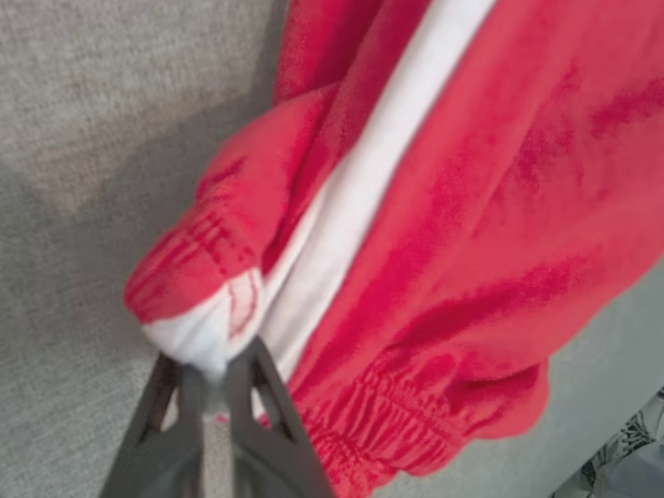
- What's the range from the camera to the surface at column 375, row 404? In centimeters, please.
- The depth is 16 centimeters.
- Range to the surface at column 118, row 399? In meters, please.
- 0.14 meters or so.
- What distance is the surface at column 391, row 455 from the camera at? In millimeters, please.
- 167 millimeters, roughly.
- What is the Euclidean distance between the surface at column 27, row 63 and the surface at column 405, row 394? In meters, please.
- That's roughly 0.12 meters.
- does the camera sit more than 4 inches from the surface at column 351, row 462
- Yes.
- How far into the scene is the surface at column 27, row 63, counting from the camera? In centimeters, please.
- The camera is 12 centimeters from the surface at column 27, row 63.
